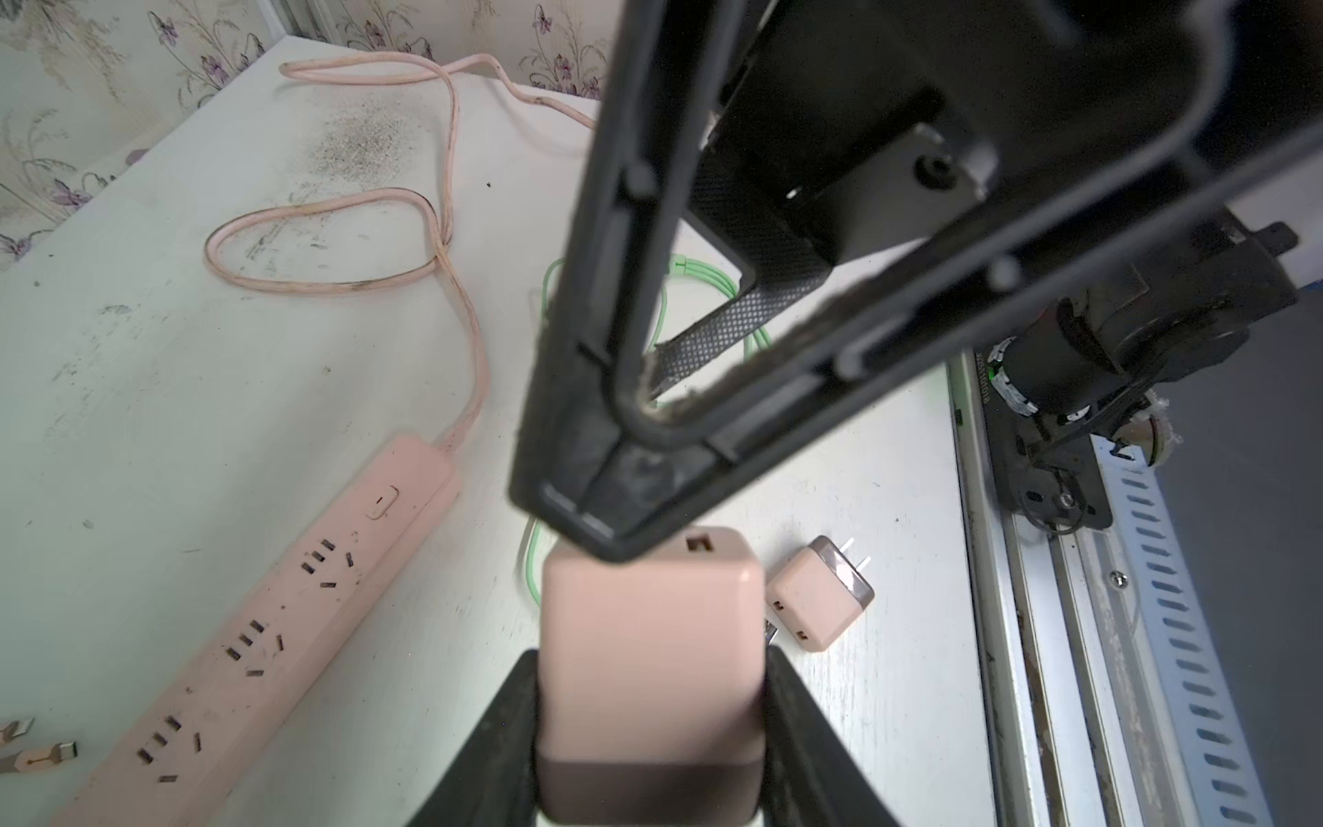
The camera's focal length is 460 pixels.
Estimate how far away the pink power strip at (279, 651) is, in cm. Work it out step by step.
True span ≈ 4.8 cm
Edge pixels: (236, 614), (314, 681)
Span in the image = √((314 - 236)² + (681 - 614)²) = 103 px
Depth = focal length × true span / span in the image = 460 × 4.8 / 103 = 21.4 cm
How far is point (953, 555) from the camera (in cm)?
29.6
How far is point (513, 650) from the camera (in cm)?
25.2
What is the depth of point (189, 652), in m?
0.241
